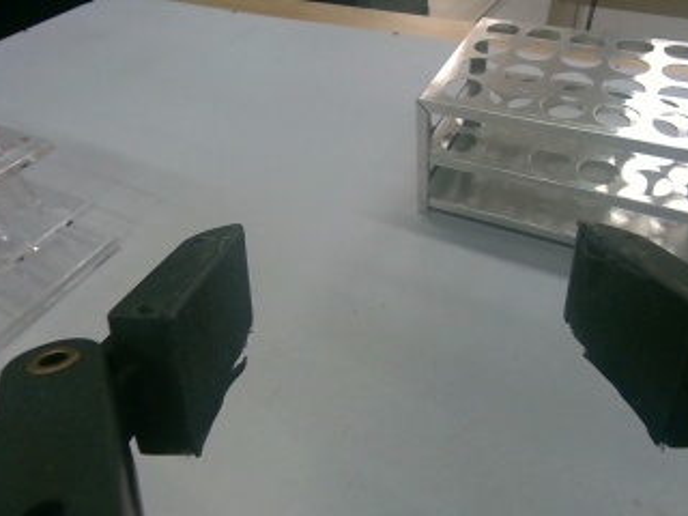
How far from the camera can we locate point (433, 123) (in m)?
0.244

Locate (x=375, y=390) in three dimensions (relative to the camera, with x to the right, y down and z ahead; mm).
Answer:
(14, 56, 199)

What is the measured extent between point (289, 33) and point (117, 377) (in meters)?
0.470

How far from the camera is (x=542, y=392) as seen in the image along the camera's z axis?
18.9 centimetres

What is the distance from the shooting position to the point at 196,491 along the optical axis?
179 mm

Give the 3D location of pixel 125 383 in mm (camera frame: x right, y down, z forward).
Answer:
(-32, 18, 71)

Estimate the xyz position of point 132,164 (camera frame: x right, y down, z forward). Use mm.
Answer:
(-148, -66, 339)

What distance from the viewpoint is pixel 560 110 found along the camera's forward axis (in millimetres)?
200

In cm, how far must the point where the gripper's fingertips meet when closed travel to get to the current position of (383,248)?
14.5

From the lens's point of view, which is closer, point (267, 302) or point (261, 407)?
point (261, 407)

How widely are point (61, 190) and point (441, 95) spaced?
10.25 inches

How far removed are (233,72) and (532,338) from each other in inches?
13.75

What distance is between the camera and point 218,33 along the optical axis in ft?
1.602

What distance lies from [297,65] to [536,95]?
26.6cm

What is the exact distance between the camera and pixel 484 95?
0.703 feet

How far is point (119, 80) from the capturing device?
0.435 meters

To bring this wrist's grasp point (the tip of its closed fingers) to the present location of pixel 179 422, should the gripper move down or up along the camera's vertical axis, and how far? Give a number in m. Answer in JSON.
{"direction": "down", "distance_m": 0.019}

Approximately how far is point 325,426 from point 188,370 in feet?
0.419

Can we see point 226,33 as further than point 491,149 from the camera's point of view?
Yes

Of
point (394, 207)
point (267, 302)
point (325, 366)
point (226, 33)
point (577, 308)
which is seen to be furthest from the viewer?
point (226, 33)

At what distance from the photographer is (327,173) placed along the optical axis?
30.8 centimetres

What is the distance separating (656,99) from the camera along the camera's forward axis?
0.649 ft

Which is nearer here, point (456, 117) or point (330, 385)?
point (330, 385)

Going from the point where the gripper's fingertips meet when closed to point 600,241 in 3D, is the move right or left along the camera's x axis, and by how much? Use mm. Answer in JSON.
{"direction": "right", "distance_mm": 34}

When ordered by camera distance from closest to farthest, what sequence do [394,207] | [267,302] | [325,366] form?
[325,366], [267,302], [394,207]

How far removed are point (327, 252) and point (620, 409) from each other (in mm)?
157

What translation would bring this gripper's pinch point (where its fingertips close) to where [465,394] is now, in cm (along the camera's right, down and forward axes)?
(3.4, 5.1, 8.1)
